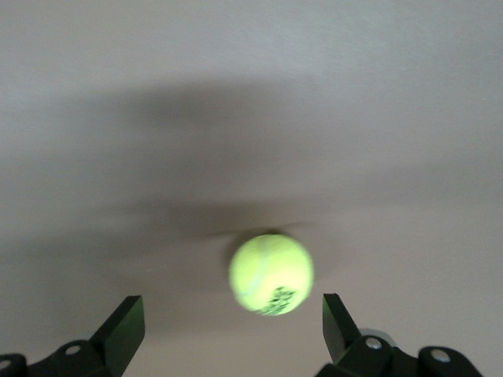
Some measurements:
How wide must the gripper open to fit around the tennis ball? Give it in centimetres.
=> 7.1
